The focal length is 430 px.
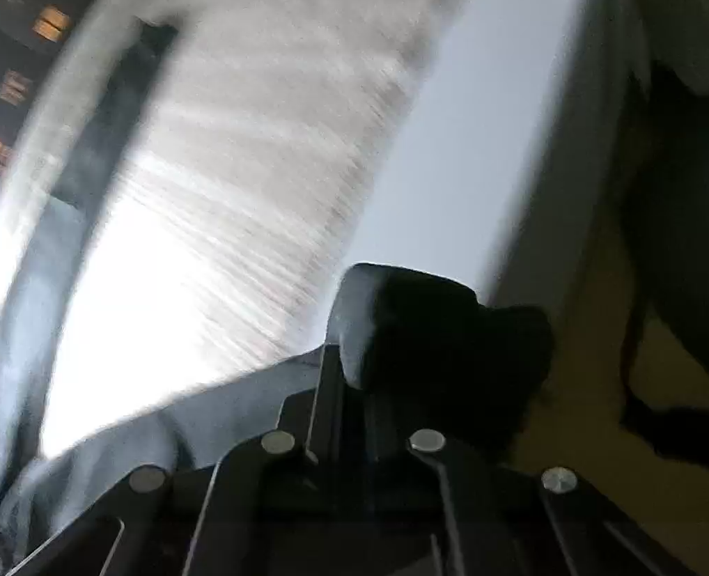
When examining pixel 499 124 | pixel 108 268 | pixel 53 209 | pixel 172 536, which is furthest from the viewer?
pixel 53 209

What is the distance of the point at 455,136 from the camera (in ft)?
0.626

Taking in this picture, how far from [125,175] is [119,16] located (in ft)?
1.320

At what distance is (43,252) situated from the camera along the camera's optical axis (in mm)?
400

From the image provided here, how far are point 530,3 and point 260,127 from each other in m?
0.182

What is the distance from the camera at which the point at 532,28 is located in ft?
0.584

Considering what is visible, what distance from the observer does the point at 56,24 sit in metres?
0.515

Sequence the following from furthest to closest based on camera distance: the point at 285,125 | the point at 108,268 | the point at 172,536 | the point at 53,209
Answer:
the point at 53,209, the point at 108,268, the point at 285,125, the point at 172,536

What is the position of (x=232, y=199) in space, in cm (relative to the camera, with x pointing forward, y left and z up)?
(25.5, 7.6, 5.4)

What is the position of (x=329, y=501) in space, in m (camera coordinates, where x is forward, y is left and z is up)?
(0.072, 0.004, -0.039)

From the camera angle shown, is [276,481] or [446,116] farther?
[446,116]

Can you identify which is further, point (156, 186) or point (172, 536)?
point (156, 186)

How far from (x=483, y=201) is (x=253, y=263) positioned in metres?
0.129

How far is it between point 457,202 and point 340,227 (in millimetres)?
60

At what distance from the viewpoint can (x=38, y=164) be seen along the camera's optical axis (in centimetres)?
50.3

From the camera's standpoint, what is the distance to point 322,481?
7.6 cm

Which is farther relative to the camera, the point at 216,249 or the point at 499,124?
the point at 216,249

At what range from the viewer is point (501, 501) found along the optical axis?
0.069 m

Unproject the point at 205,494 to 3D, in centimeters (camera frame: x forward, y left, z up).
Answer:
(7.1, 2.8, -4.0)

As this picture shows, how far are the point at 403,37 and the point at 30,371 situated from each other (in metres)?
0.482

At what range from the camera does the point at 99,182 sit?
356mm

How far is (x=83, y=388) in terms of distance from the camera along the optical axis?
31.2cm

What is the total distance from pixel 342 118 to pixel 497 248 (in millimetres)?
115
